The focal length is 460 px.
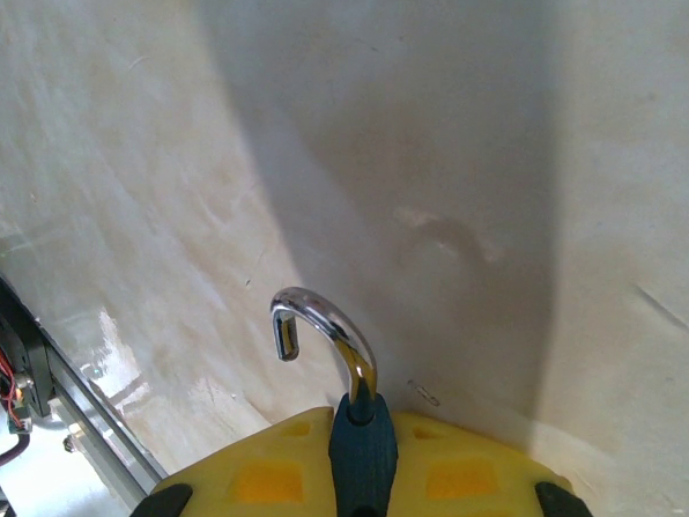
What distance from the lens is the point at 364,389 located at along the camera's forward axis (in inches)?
3.24

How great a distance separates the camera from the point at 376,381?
3.35 inches

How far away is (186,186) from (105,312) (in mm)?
94

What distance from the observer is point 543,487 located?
0.204 feet

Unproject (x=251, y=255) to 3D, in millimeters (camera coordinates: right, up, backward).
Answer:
(-22, 1, -106)

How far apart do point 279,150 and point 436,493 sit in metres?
0.066

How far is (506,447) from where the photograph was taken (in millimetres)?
73

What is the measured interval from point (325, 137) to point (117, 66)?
2.95 inches

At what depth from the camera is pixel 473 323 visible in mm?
73

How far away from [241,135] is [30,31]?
0.357 feet

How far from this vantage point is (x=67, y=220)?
0.179m

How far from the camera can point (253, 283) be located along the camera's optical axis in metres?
0.109

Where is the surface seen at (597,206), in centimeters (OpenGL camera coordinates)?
(3.2, 0.6, -5.6)

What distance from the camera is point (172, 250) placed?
13.0 cm

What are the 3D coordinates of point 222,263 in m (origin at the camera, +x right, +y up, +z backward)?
(-0.031, -0.001, -0.115)

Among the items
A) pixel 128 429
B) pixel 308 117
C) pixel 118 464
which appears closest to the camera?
pixel 308 117

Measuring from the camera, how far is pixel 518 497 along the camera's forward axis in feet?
0.196

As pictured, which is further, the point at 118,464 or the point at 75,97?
the point at 118,464

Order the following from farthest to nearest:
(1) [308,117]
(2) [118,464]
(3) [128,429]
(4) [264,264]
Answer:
(2) [118,464]
(3) [128,429]
(4) [264,264]
(1) [308,117]

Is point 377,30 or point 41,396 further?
point 41,396

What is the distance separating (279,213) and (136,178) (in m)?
0.060

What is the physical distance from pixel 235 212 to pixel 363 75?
0.047m

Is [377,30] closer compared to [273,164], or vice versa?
[377,30]
